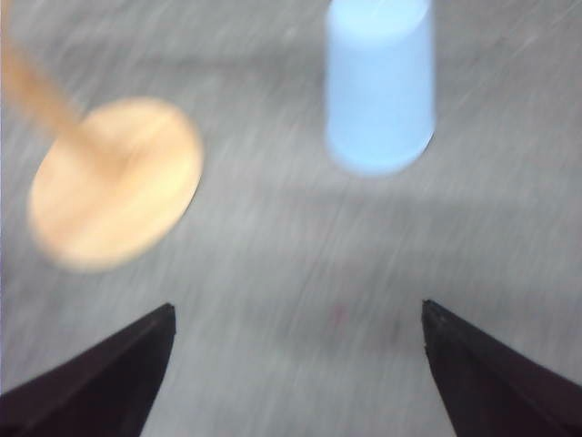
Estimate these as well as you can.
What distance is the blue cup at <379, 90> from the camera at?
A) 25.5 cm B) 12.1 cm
A
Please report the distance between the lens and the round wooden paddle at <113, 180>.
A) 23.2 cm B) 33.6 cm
B
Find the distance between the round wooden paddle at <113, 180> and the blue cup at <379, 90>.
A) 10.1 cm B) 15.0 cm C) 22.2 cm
C
